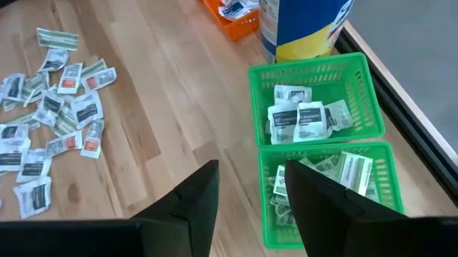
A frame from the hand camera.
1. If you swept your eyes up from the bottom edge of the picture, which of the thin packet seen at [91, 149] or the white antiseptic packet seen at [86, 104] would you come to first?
the thin packet
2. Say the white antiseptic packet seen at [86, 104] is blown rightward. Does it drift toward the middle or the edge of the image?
the middle
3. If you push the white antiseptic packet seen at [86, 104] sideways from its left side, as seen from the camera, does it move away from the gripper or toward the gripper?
toward the gripper
